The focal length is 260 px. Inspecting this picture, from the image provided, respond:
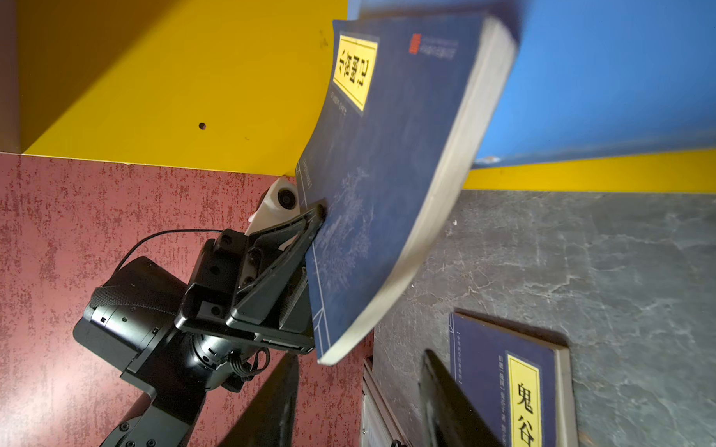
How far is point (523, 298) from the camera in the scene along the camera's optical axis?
0.733 feet

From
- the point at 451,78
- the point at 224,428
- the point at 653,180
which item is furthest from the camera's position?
the point at 224,428

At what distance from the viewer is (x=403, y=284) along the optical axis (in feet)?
0.310

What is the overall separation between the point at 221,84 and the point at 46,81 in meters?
0.127

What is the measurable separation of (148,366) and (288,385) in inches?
8.53

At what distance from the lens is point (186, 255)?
0.511 meters

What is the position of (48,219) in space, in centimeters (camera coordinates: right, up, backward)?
(-53.8, 0.6, -44.8)

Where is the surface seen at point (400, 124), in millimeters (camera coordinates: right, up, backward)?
(16, 35, -97)

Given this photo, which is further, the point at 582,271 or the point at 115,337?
the point at 115,337

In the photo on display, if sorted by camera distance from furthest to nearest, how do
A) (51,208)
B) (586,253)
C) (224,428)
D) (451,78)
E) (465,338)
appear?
(224,428) > (51,208) > (465,338) > (586,253) > (451,78)

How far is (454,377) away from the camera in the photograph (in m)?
0.295

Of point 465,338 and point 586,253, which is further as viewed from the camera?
point 465,338

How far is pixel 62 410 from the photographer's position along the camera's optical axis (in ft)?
1.542

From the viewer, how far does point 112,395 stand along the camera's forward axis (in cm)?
49.2

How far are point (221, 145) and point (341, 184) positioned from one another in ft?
0.522

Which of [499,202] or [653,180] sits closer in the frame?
[653,180]

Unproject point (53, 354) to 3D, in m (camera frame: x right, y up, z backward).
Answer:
(-0.540, -0.218, -0.461)

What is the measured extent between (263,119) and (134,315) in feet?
0.616

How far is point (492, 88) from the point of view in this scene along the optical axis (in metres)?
0.063

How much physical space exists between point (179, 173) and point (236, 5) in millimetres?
368

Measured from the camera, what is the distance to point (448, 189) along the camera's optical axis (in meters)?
0.078

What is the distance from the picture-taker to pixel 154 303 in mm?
211

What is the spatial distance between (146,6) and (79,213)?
0.430 metres
